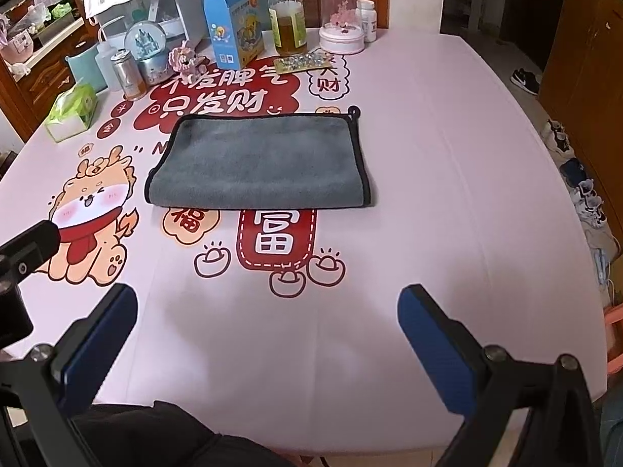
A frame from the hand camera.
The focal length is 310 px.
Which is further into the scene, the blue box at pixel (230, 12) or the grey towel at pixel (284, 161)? Between the blue box at pixel (230, 12) and the grey towel at pixel (284, 161), the object deeper in the scene is the blue box.
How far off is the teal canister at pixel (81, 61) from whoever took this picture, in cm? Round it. The z-distance from the camera to the teal canister at pixel (81, 61) is 63 centimetres.
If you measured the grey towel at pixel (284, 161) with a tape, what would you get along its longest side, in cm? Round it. Based on the photo, the length of the grey towel at pixel (284, 161) is estimated at 30 centimetres.
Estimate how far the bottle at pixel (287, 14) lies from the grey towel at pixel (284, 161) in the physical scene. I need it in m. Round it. The distance of the grey towel at pixel (284, 161) from the bottle at pixel (287, 14) is about 0.36 metres.
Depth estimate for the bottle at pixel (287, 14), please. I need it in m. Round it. From where the picture was taken, the bottle at pixel (287, 14) is about 0.57 metres away.
